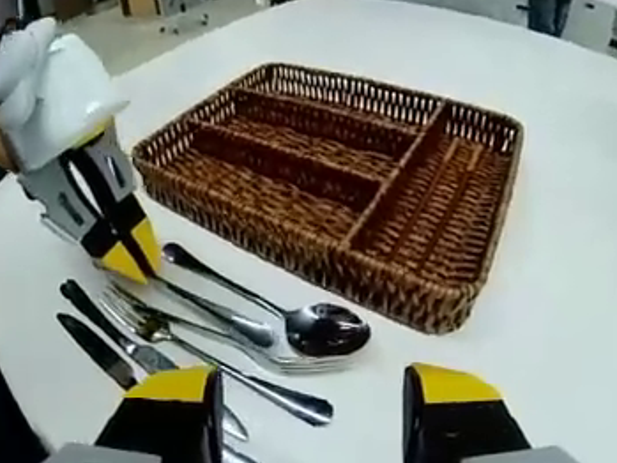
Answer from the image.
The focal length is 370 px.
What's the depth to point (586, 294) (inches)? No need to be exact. 10 in
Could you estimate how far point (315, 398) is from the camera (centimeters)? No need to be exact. 23 cm
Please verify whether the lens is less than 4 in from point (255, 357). no
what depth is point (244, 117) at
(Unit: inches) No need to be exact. 18 in
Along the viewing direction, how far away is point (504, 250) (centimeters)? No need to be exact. 30 cm
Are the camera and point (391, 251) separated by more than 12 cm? yes
